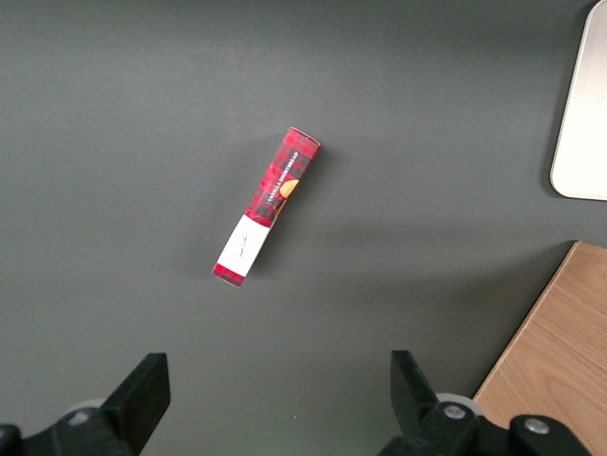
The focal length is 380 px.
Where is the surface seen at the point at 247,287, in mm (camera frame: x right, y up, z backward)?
(-87, -91, -589)

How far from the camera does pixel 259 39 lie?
0.50m

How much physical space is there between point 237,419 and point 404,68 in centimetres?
60.7

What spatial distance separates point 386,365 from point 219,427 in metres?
0.30

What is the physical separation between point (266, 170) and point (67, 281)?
35.3 centimetres

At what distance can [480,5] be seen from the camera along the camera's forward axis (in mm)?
492

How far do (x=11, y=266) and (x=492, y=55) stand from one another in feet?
2.47

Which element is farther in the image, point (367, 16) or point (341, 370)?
point (341, 370)

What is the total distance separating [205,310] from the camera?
1.941ft

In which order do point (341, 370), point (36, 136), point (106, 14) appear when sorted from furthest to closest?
point (341, 370), point (36, 136), point (106, 14)

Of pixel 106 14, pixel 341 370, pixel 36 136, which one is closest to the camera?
pixel 106 14

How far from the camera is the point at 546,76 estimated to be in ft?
1.69

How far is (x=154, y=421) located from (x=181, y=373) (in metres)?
0.55

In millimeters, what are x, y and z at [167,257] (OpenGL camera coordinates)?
(-204, -44, -572)

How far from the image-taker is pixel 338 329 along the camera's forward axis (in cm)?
60.2

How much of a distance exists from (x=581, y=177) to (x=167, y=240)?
2.006ft

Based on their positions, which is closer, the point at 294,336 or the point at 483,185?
the point at 483,185

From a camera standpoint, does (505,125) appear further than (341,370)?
No

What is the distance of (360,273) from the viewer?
57.9 centimetres

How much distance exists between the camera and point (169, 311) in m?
0.59

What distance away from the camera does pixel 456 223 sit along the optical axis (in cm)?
56.3

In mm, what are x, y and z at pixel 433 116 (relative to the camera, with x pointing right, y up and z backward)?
(179, 154, -527)

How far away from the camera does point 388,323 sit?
60.0 cm
